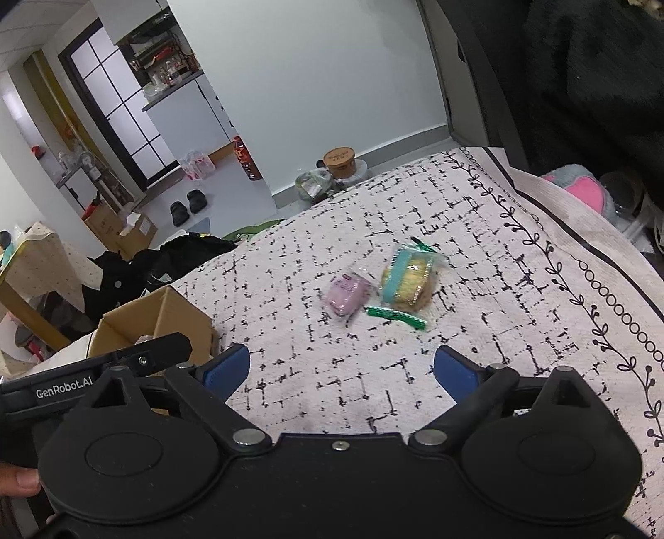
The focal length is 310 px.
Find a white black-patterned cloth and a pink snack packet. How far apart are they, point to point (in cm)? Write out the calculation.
White black-patterned cloth: pixel (477, 232), depth ≈ 30.3 cm
Pink snack packet: pixel (347, 294), depth ≈ 29.7 cm
Offset in the image plane ≈ 15.2 cm
Depth offset = 30.3 − 29.7 = 0.6 cm
Distance = √(offset in the image plane² + depth offset²) = √(15.2² + 0.6²) = 15.2 cm
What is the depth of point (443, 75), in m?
1.110
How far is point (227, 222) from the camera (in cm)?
154.2
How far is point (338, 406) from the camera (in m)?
0.252
